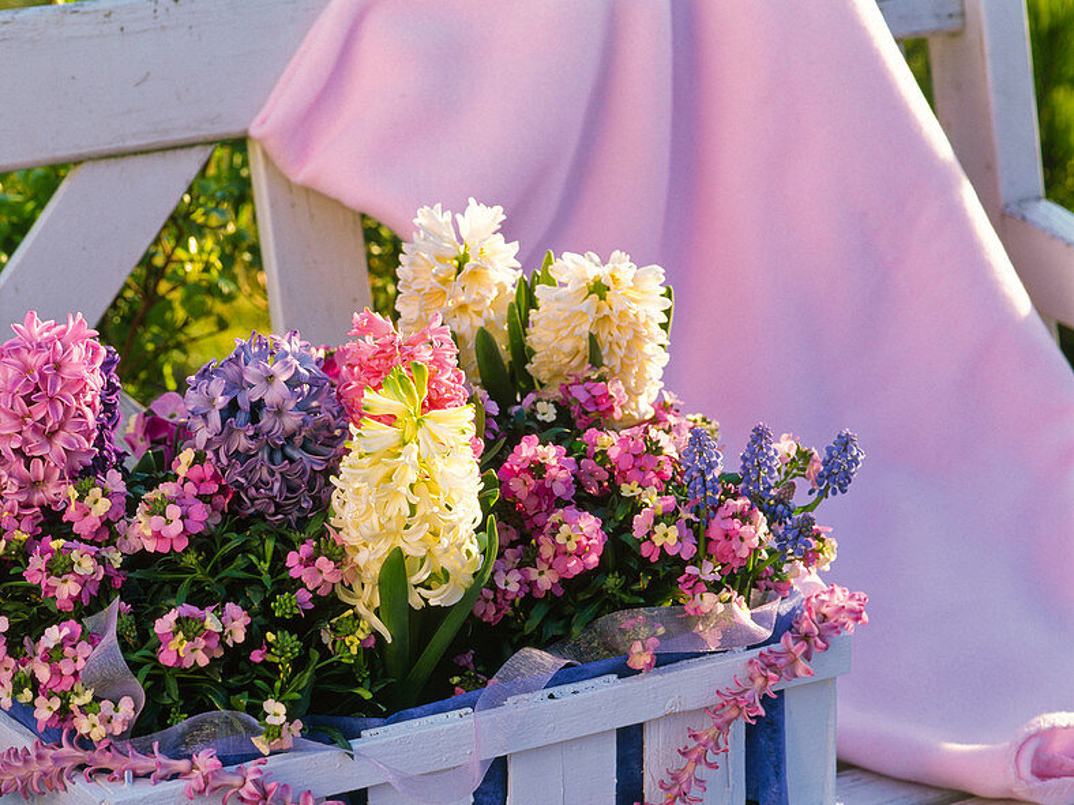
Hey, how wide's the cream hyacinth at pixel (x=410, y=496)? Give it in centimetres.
Probably around 7.3 centimeters.
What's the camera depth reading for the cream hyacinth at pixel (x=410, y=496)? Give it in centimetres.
I'd say 119.2 centimeters.
